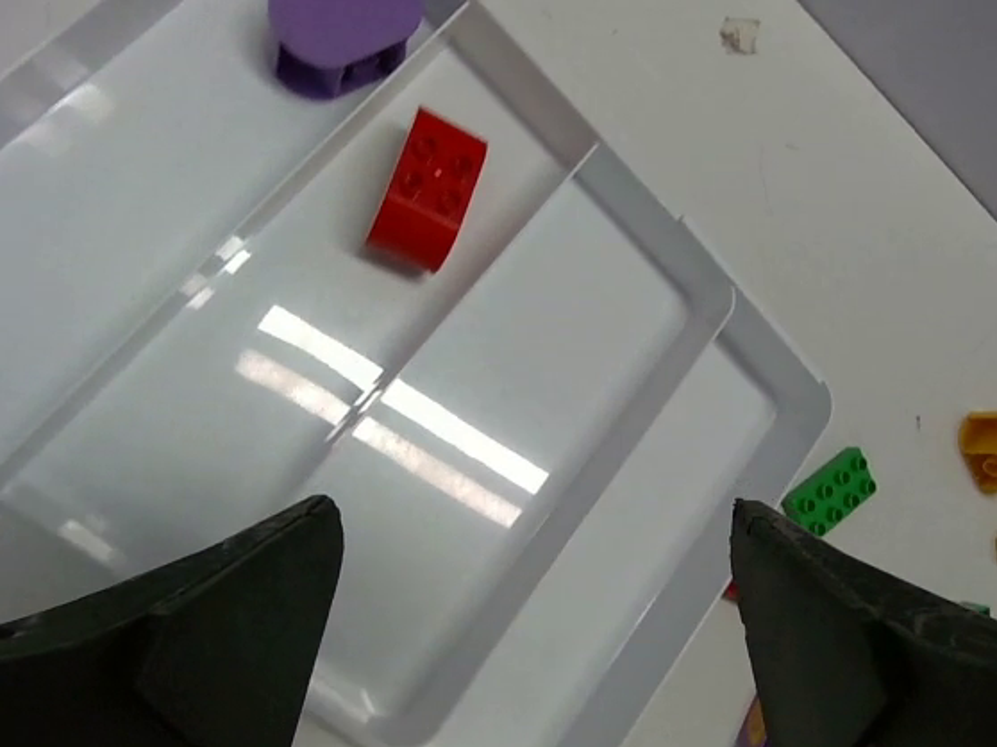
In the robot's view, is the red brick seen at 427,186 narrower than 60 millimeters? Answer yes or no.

yes

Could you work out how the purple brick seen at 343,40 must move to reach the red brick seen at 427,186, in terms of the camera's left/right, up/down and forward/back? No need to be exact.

32 millimeters right, 57 millimeters down, 6 millimeters forward

